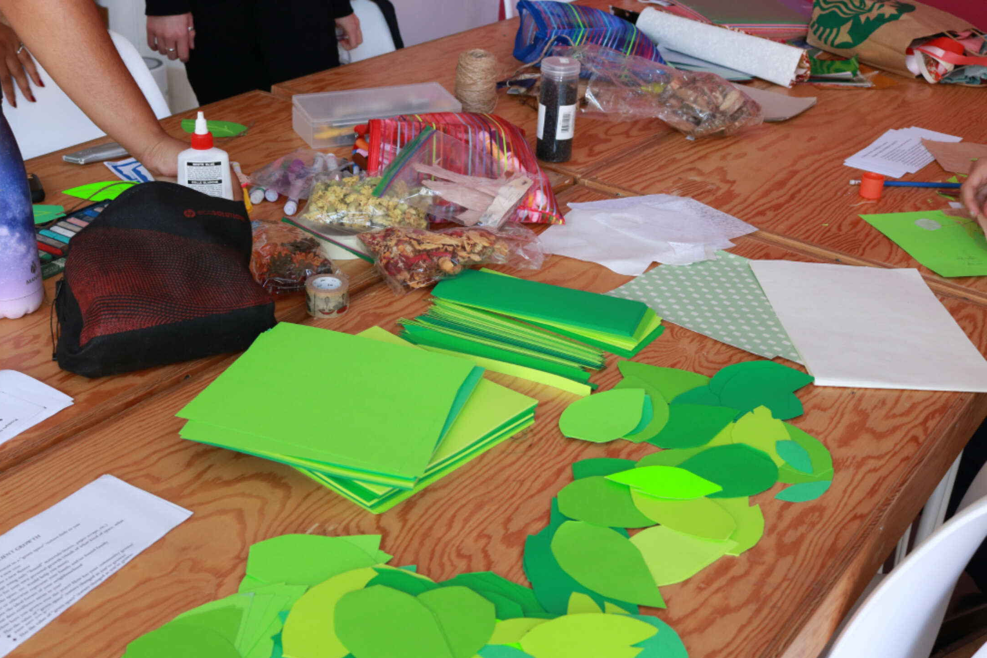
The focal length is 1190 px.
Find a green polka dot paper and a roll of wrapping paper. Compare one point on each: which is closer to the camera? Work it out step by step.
Green polka dot paper: pixel (714, 304), depth ≈ 129.3 cm
Roll of wrapping paper: pixel (727, 47), depth ≈ 199.7 cm
Depths: 129.3 < 199.7
Closer to the camera: green polka dot paper
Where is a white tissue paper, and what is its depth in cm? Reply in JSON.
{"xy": [643, 232], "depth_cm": 143.2}
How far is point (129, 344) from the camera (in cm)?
111.1
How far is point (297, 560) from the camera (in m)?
0.956
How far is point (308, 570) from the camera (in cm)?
94.8
